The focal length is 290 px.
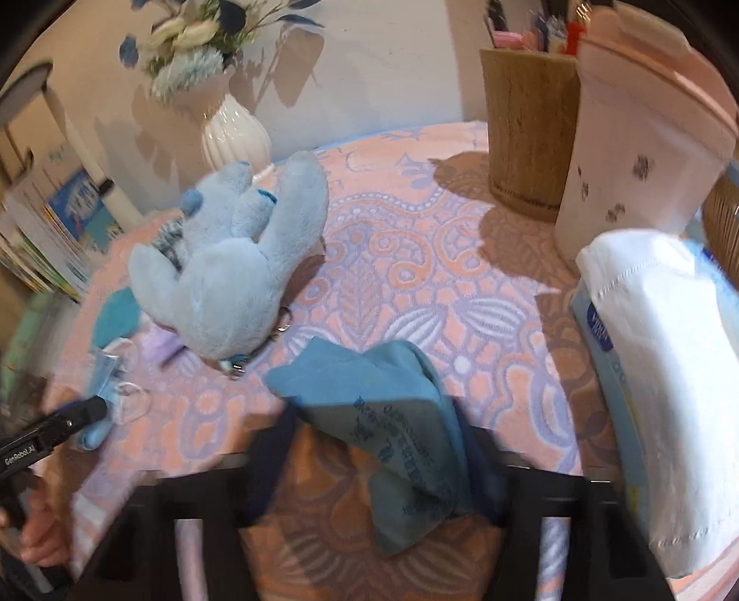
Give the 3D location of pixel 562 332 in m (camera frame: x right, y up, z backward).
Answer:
(0.095, -0.014, -0.121)

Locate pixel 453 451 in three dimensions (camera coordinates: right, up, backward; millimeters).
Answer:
(30, -53, -92)

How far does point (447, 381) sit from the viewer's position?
0.12 m

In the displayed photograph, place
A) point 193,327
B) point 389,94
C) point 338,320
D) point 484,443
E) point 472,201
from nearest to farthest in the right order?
point 484,443 < point 193,327 < point 338,320 < point 472,201 < point 389,94

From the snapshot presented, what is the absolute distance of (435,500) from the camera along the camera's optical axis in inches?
3.47

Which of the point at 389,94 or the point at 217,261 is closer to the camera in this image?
the point at 217,261

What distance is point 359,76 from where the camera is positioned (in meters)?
0.31

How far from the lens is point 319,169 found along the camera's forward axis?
161 millimetres

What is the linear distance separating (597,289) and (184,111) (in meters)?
0.54

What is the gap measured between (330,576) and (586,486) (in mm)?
103

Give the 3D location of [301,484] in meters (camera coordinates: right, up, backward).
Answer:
(-0.030, -0.081, -0.109)

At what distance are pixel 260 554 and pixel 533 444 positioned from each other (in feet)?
0.43

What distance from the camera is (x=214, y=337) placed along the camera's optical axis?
13.6 centimetres

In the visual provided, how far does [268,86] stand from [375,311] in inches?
14.98

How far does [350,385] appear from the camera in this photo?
11.1 cm

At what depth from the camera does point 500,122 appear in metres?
0.15

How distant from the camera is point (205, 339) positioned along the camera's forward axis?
13.5 centimetres

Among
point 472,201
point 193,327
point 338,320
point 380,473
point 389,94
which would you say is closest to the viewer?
point 380,473

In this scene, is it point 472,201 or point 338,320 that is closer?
point 338,320

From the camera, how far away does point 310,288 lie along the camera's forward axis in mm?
185

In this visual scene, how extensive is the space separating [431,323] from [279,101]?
15.44 inches

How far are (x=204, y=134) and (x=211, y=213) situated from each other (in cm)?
23.4

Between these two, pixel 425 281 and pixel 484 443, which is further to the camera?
pixel 425 281
